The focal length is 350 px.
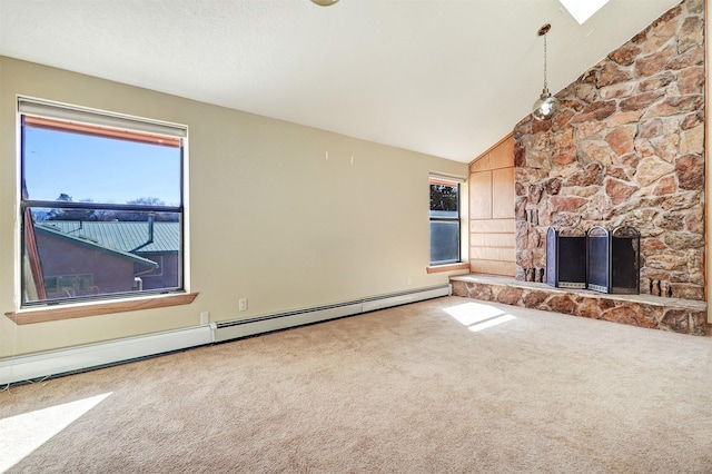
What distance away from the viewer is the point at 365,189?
461 centimetres

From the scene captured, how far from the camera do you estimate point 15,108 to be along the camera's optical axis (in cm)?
247

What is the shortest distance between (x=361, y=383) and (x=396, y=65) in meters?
2.90

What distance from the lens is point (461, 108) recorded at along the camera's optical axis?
446cm

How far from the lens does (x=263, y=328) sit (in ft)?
11.8

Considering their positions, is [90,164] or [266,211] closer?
[90,164]

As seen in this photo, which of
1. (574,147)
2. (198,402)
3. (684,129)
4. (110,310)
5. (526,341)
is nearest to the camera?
(198,402)

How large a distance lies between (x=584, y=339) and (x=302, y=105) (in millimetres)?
3702

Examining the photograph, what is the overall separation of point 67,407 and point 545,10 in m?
4.95

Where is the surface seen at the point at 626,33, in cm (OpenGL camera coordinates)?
(329, 247, -423)

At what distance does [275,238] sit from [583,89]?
457cm

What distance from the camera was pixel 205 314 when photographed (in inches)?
128

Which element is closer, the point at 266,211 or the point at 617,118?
the point at 266,211

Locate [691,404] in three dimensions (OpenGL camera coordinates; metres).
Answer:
(2.05, -1.02, -2.12)

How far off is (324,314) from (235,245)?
1.34m

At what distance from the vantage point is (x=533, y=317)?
4270 millimetres

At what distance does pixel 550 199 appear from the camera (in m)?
5.03

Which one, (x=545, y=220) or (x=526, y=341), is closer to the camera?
(x=526, y=341)

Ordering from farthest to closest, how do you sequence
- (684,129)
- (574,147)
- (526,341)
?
(574,147)
(684,129)
(526,341)

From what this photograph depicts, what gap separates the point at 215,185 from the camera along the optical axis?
333 centimetres

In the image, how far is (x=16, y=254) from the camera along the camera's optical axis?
2.48m

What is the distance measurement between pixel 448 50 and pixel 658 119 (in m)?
2.87

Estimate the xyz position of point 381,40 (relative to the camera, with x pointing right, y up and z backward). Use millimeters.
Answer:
(220, 1727, -3057)
